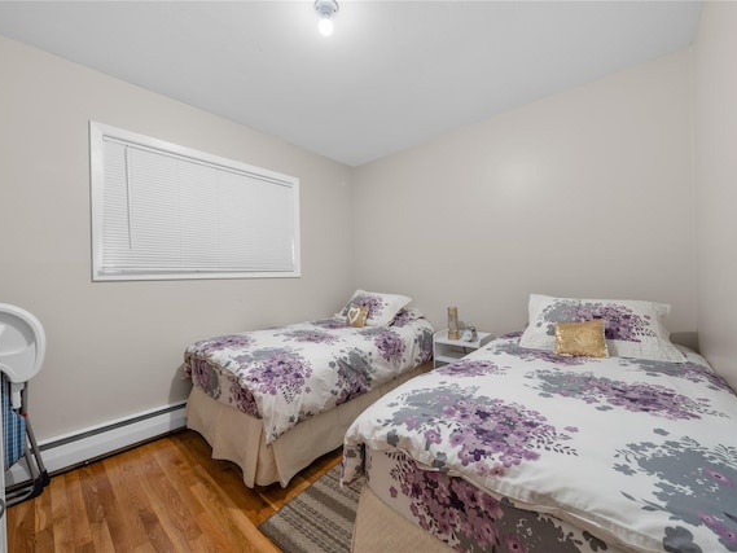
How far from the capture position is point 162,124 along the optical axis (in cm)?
216

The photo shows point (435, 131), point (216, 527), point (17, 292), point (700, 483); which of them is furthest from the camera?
point (435, 131)

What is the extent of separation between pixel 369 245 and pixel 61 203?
2.57m

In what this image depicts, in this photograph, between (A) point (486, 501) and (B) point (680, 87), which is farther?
(B) point (680, 87)

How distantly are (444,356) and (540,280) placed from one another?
3.24 feet

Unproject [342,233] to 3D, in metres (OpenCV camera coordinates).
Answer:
(-0.32, -0.50, 3.55)

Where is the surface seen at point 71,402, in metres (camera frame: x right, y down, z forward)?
(-1.81, 0.76, 1.76)

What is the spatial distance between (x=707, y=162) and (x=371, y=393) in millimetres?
2303

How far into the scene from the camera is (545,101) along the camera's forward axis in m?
2.38

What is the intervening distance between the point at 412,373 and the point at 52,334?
8.19 ft

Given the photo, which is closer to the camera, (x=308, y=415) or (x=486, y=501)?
(x=486, y=501)

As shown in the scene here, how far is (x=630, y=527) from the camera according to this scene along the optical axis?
0.63 metres

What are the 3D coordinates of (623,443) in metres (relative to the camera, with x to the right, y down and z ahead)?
(0.69, 0.46, 0.86)

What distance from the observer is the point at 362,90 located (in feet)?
7.16

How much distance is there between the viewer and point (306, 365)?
5.65 ft

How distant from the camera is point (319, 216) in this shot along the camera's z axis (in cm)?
326

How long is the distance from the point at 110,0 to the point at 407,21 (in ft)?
4.78

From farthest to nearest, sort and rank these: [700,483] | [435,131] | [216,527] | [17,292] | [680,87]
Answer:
[435,131], [680,87], [17,292], [216,527], [700,483]

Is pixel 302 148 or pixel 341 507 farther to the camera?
pixel 302 148

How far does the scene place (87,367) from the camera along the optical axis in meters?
1.82

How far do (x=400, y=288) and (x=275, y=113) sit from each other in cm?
200

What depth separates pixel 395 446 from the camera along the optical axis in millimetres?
973

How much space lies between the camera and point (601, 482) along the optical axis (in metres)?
0.71
